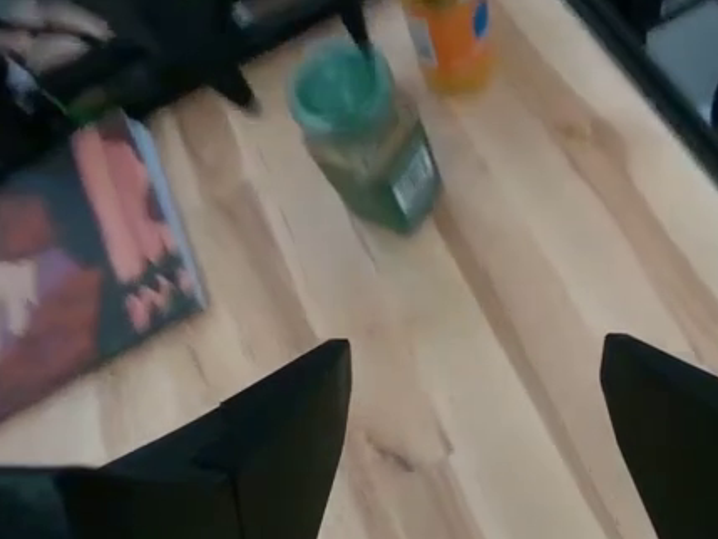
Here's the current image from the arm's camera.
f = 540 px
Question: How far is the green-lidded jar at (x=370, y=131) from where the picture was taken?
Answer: 22.7 cm.

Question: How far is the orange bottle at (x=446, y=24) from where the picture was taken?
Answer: 28.2 cm.

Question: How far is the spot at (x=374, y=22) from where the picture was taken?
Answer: 36.9 cm.

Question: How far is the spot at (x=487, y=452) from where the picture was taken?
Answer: 25.7 cm.

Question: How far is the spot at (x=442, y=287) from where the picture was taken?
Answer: 29.2 cm.

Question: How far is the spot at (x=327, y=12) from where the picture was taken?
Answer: 37.6 cm.

